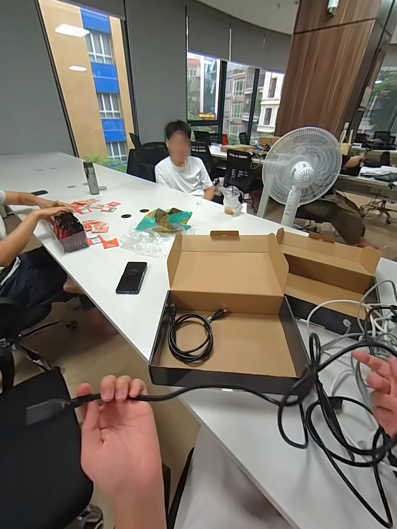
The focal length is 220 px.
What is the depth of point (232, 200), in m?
1.27
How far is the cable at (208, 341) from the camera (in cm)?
58.6
